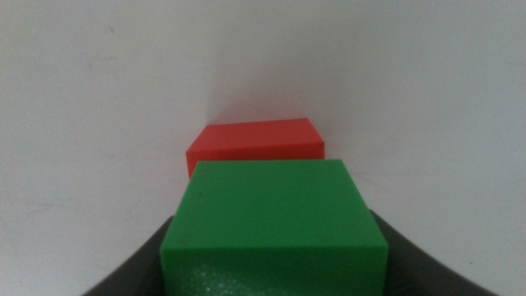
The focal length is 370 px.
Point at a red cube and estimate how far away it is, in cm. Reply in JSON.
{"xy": [256, 144], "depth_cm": 14.5}
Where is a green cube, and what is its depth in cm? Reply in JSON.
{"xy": [274, 221], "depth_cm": 9.9}
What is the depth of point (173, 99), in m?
0.178
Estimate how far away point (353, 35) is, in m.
0.173
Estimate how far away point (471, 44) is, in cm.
17.3
